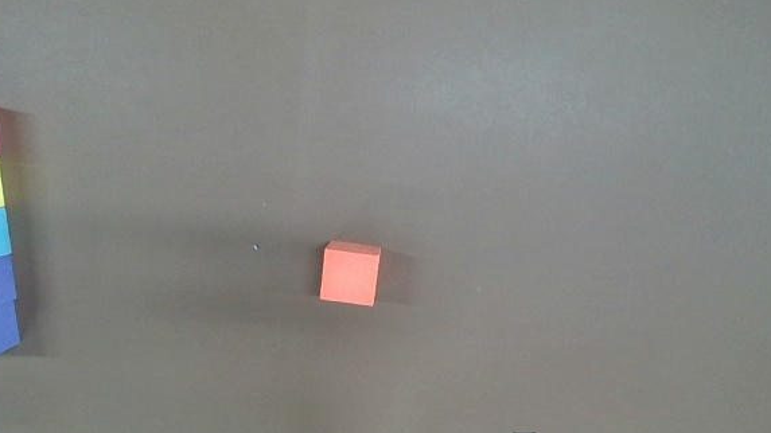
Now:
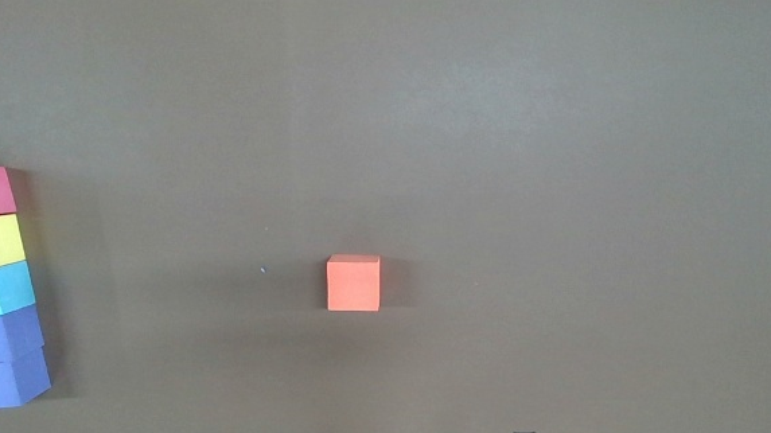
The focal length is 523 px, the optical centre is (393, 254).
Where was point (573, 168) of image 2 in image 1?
[597, 180]
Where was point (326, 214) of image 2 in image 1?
[329, 197]
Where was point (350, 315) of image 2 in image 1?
[342, 306]
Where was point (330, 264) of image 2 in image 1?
[327, 250]
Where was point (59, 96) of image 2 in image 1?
[56, 35]
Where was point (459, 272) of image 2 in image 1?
[462, 274]
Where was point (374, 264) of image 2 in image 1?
[374, 256]
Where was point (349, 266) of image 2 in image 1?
[347, 256]
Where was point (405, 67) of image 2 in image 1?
[432, 50]
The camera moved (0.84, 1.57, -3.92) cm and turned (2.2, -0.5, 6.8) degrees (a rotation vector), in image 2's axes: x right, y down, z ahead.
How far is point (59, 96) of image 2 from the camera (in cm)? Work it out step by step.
Match in image 1: (56, 35)
Lens distortion: small
With the camera's turn undone = (56, 35) rotated by (-2.2, 0.5, -6.8) degrees = (45, 99)
Parallax in x = 45 - 59 = -14 px
Pixels from centre = 45 - 393 = -348 px
Depth = (focal length × move right - pixels from centre × move ahead) / parallax = (523 × 0.84 - (-348) × (-3.92)) / (-14) = (439.32 - 1364.16) / (-14) = -924.84 / (-14) = 66.1 cm
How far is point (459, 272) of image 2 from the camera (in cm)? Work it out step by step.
Match in image 1: (462, 274)
Lens distortion: small
With the camera's turn undone = (462, 274) rotated by (-2.2, 0.5, -6.8) degrees = (470, 286)
Parallax in y = 286 - 272 = 14 px
Pixels from centre = 286 - 254 = 32 px
Depth = (focal length × move down - pixels from centre × move ahead) / parallax = (523 × 1.57 - 32 × (-3.92)) / 14 = (821.11 - (-125.44)) / 14 = 946.55 / 14 = 67.6 cm
